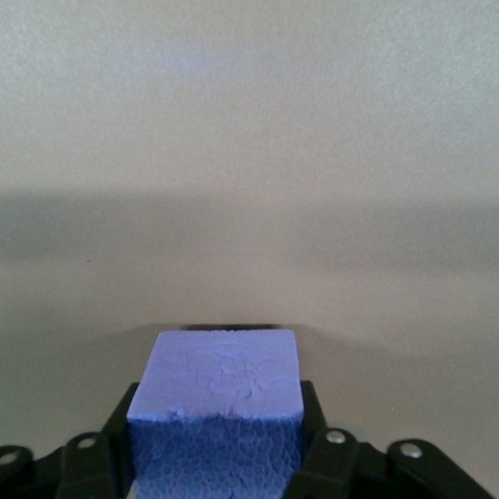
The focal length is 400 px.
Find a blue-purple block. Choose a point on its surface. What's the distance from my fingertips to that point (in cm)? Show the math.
Where the fingertips would meet: at (222, 397), depth ≈ 16.4 cm
Blue-purple block: at (215, 416), depth ≈ 12.2 cm
Forward = object depth - fingertip depth = 12.2 - 16.4 = -4.2 cm
Right of the fingertips ≈ 0.1 cm
Down from the fingertips ≈ -0.9 cm
Total distance = sqrt(forward^2 + right^2 + down^2) = sqrt((-4.2)^2 + 0.1^2 + (-0.9)^2) = 4.3 cm
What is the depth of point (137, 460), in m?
0.12
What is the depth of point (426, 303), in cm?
18.3
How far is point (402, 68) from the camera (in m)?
0.15
